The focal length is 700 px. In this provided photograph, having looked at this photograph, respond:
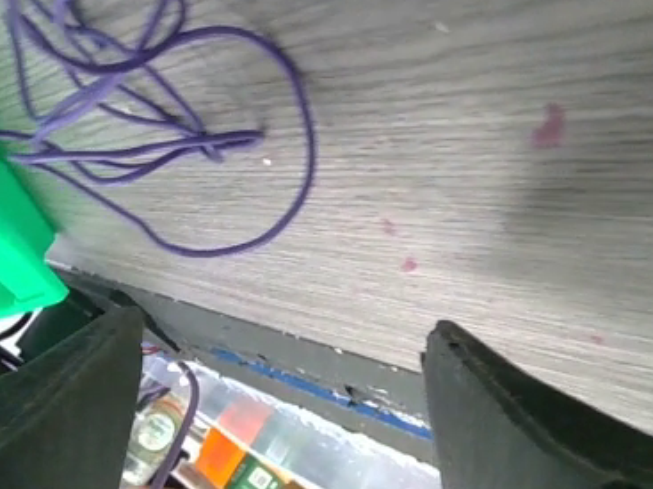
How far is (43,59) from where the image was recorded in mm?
192

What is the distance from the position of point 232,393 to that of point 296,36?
1.556 feet

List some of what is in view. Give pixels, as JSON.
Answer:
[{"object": "purple cable", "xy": [116, 84]}]

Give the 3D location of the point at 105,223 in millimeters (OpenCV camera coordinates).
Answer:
(-104, -10, 323)

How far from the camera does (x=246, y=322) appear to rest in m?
0.33

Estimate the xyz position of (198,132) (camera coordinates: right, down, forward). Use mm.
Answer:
(-32, -28, 173)

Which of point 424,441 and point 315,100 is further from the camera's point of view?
point 424,441

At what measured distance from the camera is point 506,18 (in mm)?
91

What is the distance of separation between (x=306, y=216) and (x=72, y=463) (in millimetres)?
95

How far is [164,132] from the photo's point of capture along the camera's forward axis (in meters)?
0.19

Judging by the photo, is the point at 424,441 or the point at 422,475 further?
the point at 422,475

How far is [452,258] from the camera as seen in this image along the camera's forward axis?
157mm

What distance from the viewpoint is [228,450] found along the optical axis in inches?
41.14

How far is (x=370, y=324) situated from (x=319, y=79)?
0.384 feet

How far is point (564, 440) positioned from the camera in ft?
0.27

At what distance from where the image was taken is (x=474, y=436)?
10.8 centimetres

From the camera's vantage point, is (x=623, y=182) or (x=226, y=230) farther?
(x=226, y=230)
